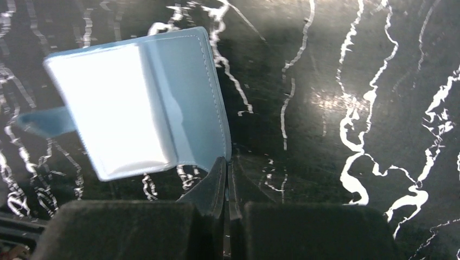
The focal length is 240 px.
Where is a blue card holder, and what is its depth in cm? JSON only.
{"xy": [136, 84], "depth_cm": 16.0}
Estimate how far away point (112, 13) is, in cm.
16.3
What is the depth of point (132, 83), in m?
0.160
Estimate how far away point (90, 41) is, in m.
0.175
